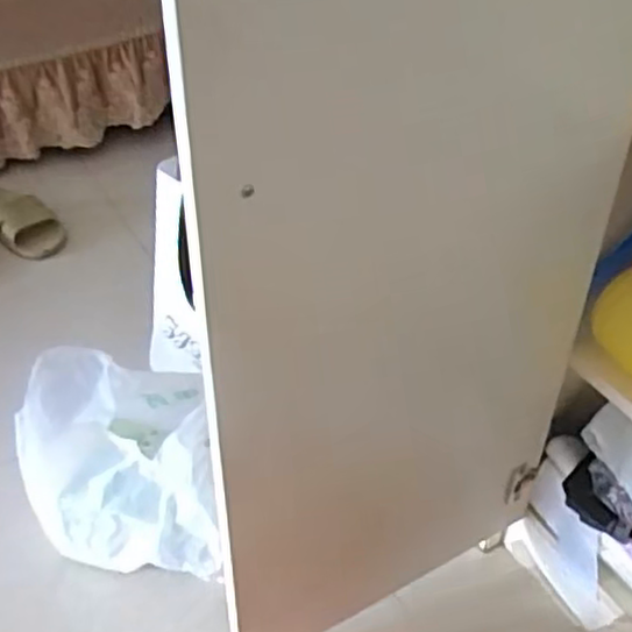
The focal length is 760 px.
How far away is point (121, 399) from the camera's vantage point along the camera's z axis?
1.000 meters

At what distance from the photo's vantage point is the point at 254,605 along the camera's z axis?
71.1 cm

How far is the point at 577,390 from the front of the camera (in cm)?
81.0

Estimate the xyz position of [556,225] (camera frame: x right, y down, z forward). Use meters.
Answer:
(0.183, -0.069, 0.556)

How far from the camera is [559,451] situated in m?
0.868

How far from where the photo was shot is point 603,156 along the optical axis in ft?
1.814

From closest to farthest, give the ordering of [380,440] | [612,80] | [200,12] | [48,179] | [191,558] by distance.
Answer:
[200,12]
[612,80]
[380,440]
[191,558]
[48,179]

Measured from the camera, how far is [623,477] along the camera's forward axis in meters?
0.755

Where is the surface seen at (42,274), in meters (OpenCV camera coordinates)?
(-0.505, -0.085, 1.518)

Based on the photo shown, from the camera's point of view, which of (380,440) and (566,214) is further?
(380,440)

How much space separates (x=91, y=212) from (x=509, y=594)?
139.3 cm

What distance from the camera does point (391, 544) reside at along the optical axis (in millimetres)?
720

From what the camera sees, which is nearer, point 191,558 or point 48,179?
point 191,558

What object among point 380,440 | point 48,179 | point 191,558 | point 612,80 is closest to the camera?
point 612,80

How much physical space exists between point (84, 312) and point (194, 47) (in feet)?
3.594

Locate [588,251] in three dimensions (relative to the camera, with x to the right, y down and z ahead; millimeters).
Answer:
(227, -53, 610)

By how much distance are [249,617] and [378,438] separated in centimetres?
19.8

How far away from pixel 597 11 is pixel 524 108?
3.27 inches

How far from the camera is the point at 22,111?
178.9 cm

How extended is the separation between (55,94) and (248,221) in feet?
4.739

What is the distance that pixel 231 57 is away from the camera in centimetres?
43.4

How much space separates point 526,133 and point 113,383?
2.134ft

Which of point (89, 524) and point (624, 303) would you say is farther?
point (89, 524)
